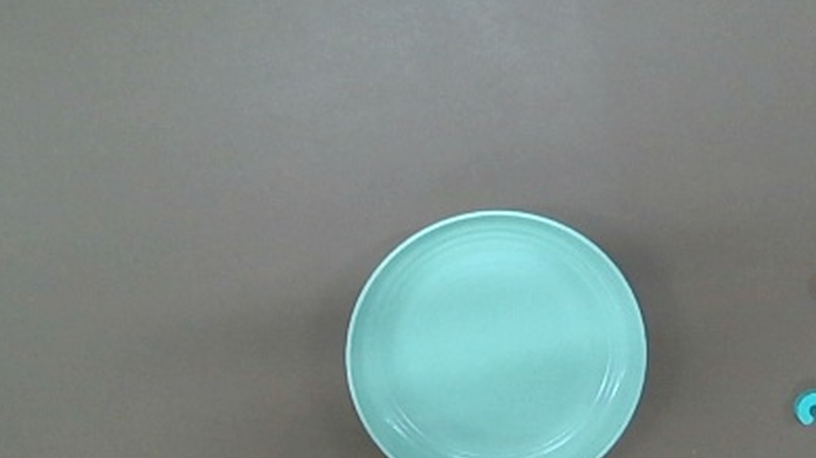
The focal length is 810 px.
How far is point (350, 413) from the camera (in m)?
0.56
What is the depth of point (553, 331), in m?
0.55
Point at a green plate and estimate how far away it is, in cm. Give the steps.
Pixel: (499, 329)
Opposite edges: (348, 355), (645, 355)
Span in the image = 645 - 348 = 297 px
Actual span ≈ 19.6 cm
Depth = focal length × actual span / span in the image = 810 × 19.6 / 297 = 53.5 cm
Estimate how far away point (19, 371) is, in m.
0.55
